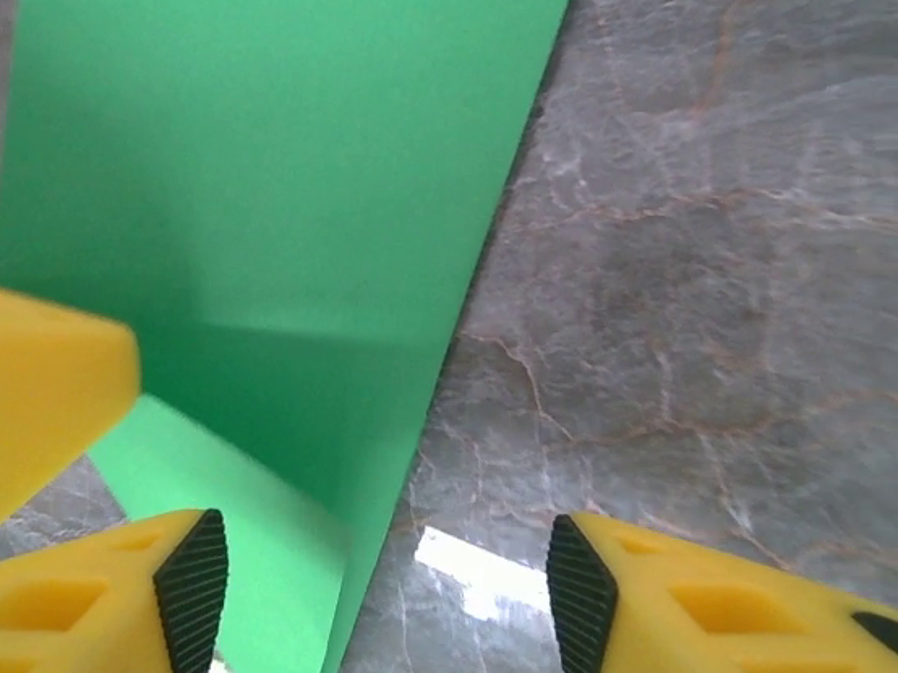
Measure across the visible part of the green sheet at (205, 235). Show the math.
Actual span ≈ 9.8 cm
Opposite edges: (4, 167), (454, 320)
Apparent span = √((454 − 4)² + (320 − 167)²) = 475 px
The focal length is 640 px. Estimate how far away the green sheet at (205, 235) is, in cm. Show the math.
Depth = focal length × actual span ÷ apparent span = 640 × 9.8 ÷ 475 = 13.2 cm
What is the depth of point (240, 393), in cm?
13.6
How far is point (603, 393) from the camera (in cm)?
12.0
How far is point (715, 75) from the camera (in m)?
0.11
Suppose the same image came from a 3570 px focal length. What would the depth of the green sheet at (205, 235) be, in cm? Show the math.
Depth = focal length × actual span ÷ apparent span = 3570 × 9.8 ÷ 475 = 73.7 cm
